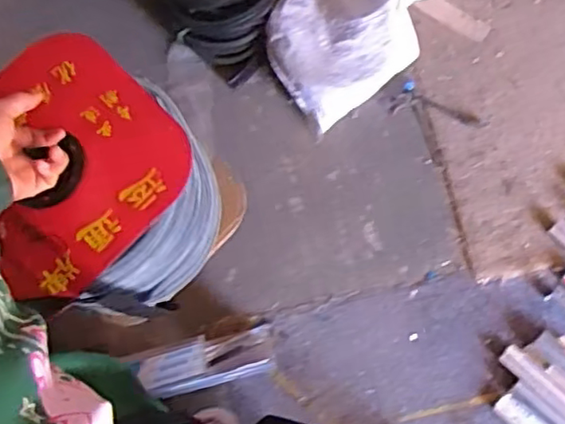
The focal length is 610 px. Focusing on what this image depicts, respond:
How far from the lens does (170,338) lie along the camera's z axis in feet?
5.01

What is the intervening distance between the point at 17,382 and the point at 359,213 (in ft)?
4.38

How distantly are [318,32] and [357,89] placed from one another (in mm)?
195

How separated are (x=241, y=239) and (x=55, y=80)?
900mm

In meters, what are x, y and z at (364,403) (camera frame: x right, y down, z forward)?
(0.195, 0.453, 1.436)

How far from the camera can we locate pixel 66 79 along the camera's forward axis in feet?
2.40

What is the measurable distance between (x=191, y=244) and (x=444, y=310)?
90.3 cm

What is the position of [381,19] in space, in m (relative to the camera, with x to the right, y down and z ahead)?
(0.265, -0.513, 1.612)

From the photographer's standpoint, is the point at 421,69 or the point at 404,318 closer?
the point at 404,318

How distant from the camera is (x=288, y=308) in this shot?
1.53 meters

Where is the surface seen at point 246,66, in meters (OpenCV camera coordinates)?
(-0.098, -0.408, 1.734)

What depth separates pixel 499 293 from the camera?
4.930ft

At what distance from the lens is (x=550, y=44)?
171.2 centimetres

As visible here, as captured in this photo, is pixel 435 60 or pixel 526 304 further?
pixel 435 60

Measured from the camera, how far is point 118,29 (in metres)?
1.81

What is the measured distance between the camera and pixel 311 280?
1.55 m

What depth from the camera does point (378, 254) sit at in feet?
5.12

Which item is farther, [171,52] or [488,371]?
[171,52]

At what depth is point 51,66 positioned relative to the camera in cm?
73.3

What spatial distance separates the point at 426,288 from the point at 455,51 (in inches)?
27.51

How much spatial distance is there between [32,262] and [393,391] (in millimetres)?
1005
